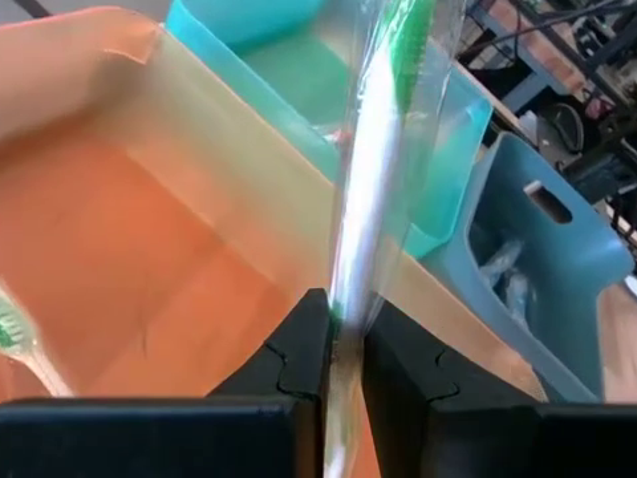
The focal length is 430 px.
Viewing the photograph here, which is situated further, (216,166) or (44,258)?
(216,166)

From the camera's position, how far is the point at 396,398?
0.231ft

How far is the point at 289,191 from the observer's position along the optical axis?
19.9 cm

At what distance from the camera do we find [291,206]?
20.3 cm

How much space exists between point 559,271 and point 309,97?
0.249m

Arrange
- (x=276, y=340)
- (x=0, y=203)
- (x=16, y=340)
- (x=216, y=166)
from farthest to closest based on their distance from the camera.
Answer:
(x=216, y=166) → (x=0, y=203) → (x=16, y=340) → (x=276, y=340)

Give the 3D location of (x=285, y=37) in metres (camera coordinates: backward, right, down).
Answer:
(-0.368, -0.028, -0.172)

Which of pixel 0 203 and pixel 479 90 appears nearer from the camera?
pixel 0 203

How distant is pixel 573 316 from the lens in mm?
325

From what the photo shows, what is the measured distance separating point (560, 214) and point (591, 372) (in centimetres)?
13.7

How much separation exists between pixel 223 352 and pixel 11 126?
5.00 inches

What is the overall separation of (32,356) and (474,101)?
39.0 cm

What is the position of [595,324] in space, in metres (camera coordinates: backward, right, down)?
(-0.305, 0.193, 0.060)

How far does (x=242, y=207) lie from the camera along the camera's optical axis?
0.215m

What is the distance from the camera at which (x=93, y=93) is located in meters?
0.192

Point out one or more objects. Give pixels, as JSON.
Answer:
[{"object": "wrapped toothbrush", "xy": [372, 173]}]

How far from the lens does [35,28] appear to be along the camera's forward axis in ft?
0.486

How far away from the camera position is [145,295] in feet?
0.587
